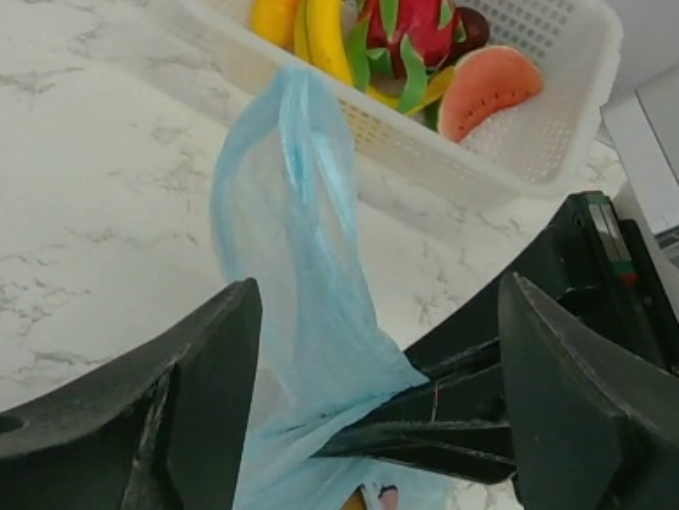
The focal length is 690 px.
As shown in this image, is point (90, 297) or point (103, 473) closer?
point (103, 473)

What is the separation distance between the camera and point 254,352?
14.3cm

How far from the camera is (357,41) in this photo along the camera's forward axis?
0.580 m

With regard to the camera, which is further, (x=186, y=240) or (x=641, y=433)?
(x=186, y=240)

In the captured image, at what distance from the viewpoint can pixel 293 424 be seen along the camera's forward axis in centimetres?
22.9

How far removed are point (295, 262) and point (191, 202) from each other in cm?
39.1

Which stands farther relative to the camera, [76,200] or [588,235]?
[76,200]

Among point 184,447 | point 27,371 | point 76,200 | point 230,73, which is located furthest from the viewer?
point 230,73

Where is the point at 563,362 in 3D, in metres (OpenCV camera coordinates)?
(0.032, 0.015, 0.098)

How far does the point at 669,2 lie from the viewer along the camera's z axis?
609 millimetres

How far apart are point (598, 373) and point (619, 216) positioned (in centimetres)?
12.2

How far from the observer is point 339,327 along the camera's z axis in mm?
202

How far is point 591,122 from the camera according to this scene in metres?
0.557

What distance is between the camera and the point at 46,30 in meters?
0.607

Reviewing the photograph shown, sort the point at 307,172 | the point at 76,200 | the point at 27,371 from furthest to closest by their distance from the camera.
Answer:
the point at 76,200, the point at 27,371, the point at 307,172

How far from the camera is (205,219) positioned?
1.852 feet

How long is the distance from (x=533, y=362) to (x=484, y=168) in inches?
16.35

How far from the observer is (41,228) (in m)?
0.532

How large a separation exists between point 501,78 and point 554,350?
1.947 ft

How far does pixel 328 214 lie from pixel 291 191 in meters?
0.012

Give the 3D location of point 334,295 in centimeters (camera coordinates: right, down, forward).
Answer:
(-0.1, 1.1, 19.6)

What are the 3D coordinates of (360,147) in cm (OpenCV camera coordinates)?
(1.9, -9.6, 60.8)

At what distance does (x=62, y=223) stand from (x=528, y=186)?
1.167 feet
